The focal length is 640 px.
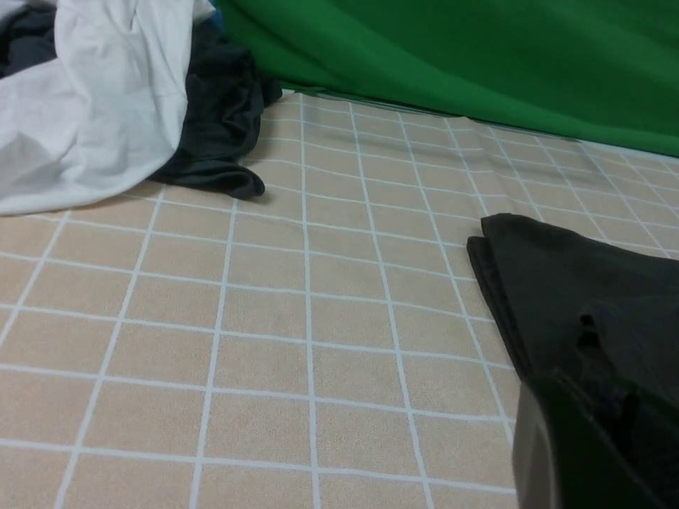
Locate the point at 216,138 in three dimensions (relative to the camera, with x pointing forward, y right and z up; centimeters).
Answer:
(47.7, -9.2, 8.7)

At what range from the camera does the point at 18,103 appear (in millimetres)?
406

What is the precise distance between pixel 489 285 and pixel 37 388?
0.856 feet

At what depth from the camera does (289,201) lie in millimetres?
443

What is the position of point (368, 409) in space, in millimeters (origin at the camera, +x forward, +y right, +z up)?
(302, 14, -74)

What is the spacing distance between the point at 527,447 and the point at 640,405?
0.76 inches

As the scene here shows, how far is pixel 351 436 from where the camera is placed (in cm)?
28.7

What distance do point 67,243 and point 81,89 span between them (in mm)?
113

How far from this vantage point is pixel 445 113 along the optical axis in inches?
25.44

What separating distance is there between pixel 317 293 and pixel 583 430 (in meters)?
0.274

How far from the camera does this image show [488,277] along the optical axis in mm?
407

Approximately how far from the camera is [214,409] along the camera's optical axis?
28.3cm

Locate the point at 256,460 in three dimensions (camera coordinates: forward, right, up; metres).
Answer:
(0.266, -0.035, -0.086)

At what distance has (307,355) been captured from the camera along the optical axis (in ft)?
1.059

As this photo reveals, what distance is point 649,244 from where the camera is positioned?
0.507 m

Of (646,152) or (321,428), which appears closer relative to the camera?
(321,428)

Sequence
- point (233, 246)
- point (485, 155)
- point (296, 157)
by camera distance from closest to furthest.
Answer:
1. point (233, 246)
2. point (296, 157)
3. point (485, 155)

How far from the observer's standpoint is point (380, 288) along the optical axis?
0.383m

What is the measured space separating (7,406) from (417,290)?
8.95 inches

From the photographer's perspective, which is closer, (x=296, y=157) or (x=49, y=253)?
(x=49, y=253)

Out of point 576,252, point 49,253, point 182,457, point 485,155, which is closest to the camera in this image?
point 182,457

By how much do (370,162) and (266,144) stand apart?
0.086m

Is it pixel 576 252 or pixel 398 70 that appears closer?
pixel 576 252
